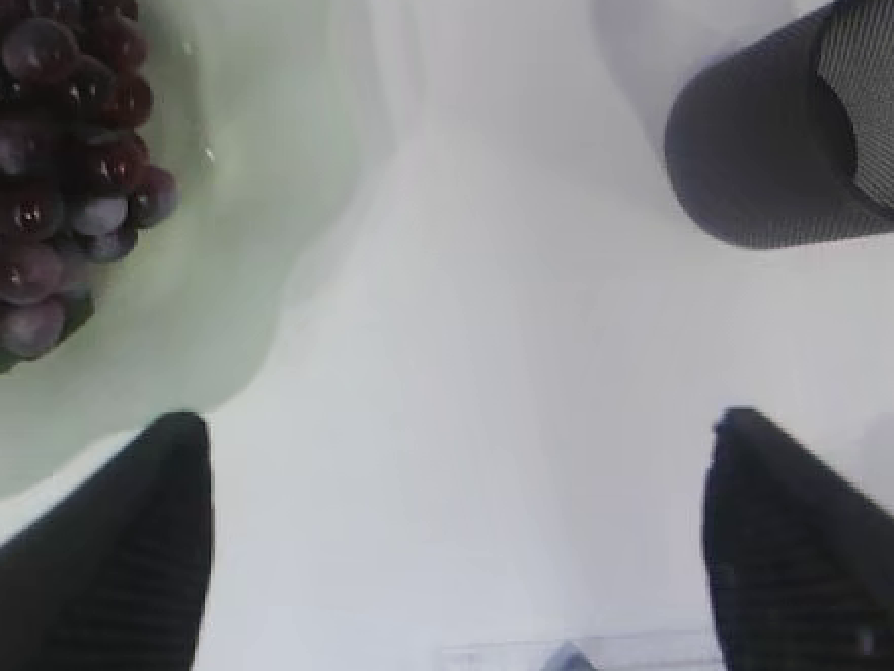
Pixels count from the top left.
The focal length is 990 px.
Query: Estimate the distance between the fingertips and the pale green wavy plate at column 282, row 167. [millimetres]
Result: 218 millimetres
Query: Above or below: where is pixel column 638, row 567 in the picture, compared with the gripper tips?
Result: below
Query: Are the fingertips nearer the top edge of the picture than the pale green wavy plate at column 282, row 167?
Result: no
